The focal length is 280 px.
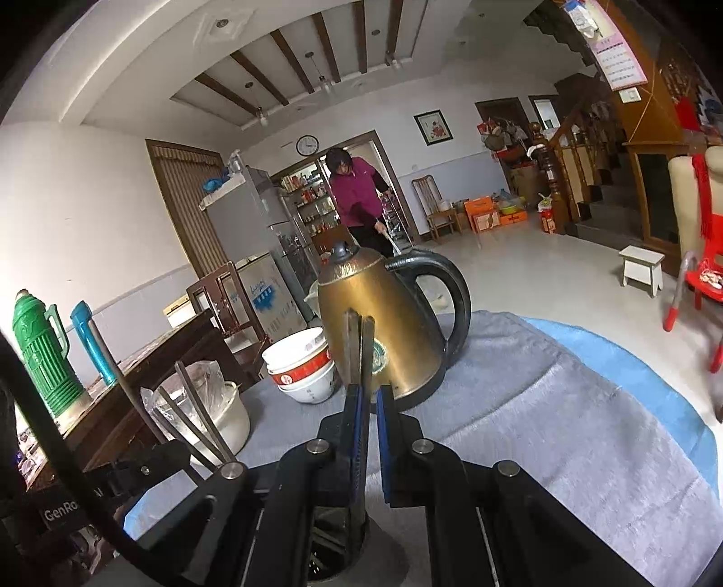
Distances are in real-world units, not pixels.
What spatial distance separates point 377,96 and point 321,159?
56.52 inches

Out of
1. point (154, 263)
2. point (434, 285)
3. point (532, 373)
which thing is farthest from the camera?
point (434, 285)

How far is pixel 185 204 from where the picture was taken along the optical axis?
7.219 feet

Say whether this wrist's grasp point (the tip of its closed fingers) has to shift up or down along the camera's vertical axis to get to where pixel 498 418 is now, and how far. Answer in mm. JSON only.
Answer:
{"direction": "down", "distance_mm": 80}

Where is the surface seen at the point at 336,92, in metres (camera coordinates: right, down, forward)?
(-0.429, -3.323, 3.069)

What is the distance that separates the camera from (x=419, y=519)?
21.3 centimetres

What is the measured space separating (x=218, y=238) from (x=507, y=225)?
12.139ft

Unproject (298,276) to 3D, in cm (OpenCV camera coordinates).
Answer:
(-71.9, -45.1, 290.0)

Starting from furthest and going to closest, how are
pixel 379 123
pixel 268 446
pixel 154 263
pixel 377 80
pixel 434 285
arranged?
pixel 379 123
pixel 377 80
pixel 434 285
pixel 154 263
pixel 268 446

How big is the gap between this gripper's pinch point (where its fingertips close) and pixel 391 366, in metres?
0.218

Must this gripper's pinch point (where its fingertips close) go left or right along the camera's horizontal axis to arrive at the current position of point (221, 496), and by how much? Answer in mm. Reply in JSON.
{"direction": "left", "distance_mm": 40}

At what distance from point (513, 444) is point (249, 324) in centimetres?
148.0

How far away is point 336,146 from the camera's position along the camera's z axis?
3772mm

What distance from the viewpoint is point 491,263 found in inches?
95.05

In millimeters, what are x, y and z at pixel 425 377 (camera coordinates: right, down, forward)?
(80, 79, 362)

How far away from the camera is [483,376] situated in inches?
14.18

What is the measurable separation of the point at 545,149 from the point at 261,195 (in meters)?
2.942

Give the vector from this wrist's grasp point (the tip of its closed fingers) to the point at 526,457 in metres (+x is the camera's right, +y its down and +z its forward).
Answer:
(0.162, 0.104, 0.092)

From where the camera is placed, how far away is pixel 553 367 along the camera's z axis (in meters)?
0.299

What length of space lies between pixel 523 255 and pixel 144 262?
323.0 centimetres

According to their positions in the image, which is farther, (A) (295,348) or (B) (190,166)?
(B) (190,166)

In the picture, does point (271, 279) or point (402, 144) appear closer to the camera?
point (271, 279)

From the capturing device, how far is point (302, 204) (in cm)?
423.4

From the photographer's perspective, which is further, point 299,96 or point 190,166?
point 299,96

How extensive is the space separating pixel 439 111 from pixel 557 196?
8.517ft

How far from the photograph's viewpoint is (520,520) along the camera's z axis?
0.152 ft

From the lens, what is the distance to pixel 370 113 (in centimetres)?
353.3
